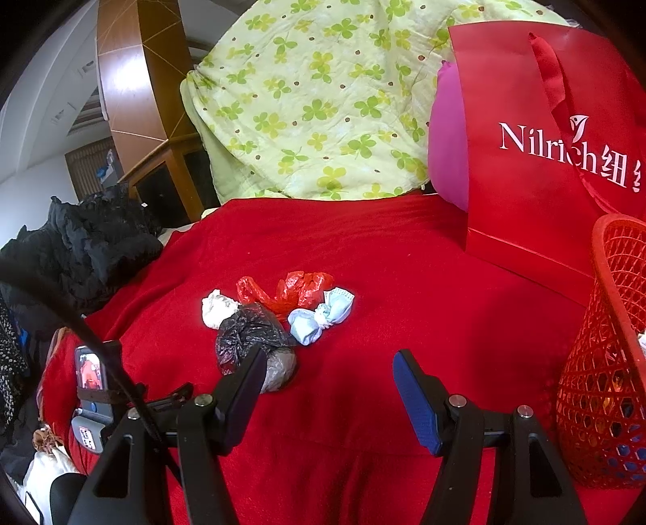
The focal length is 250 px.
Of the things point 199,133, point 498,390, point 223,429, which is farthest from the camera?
point 199,133

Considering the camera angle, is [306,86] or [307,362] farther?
[306,86]

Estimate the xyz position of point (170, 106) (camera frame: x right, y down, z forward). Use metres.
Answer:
(-0.680, -0.780, 0.721)

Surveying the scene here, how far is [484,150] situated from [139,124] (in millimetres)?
1245

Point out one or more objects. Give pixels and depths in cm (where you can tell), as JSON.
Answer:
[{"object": "red paper bag", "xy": [545, 162]}, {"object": "blue wad", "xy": [319, 317], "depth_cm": 27.2}, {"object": "black bag", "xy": [250, 335], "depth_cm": 25.2}, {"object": "white wad", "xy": [218, 309], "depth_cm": 35.4}, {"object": "red basket", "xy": [606, 364]}]

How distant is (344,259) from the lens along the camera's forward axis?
1.345 ft

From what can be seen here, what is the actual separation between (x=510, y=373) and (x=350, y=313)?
0.196 metres

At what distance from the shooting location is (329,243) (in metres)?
0.475

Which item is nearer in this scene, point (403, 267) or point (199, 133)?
point (403, 267)

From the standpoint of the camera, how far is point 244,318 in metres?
0.264

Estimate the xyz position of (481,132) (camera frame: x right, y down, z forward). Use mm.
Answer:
(189, -185, 216)

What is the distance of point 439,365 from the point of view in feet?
0.694

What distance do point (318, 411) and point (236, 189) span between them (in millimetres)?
1026

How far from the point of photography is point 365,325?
279 mm

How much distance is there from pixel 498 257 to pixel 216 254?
2.000 ft

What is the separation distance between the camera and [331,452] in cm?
17.1

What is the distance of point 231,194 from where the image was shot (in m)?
1.009

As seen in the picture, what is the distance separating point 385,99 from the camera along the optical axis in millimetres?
687
